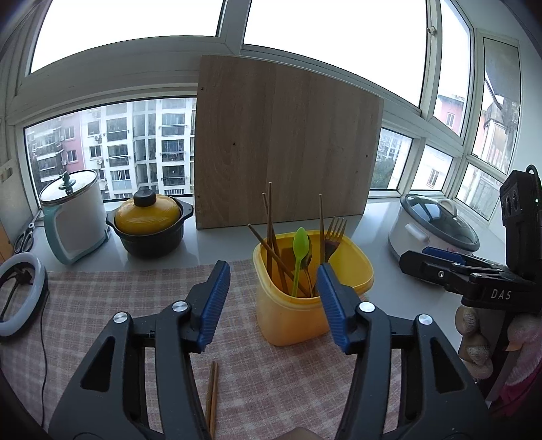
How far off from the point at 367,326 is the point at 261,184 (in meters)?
0.459

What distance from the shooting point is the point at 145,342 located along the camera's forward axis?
0.063 meters

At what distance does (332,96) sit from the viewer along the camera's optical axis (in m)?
0.474

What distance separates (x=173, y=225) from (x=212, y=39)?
41.9cm

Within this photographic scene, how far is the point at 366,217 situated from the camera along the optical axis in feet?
2.231

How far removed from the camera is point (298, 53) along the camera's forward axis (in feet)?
1.559

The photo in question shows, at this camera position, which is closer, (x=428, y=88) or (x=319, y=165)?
(x=319, y=165)

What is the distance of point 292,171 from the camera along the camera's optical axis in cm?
52.6

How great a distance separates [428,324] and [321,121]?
0.524 m

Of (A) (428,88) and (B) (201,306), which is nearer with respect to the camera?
(B) (201,306)

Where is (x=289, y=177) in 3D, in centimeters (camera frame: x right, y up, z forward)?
(4.6, 9.2, 53.0)

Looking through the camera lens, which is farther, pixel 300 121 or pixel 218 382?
pixel 300 121

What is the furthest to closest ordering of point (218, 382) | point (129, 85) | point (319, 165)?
point (319, 165) → point (129, 85) → point (218, 382)

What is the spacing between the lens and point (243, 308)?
1.053ft

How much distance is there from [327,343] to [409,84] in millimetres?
1018

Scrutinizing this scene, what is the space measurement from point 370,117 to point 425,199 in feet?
0.981

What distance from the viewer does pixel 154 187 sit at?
0.542 meters

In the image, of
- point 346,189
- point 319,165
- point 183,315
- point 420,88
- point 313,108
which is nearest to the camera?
point 183,315

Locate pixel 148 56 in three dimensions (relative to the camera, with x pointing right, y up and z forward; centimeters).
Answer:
(-27.2, 34.8, 29.8)

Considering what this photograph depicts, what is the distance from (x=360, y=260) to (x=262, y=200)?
317mm

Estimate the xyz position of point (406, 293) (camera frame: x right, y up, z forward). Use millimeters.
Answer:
(309, -183, 382)

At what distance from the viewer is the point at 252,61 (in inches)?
14.66

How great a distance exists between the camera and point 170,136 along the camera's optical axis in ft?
1.606
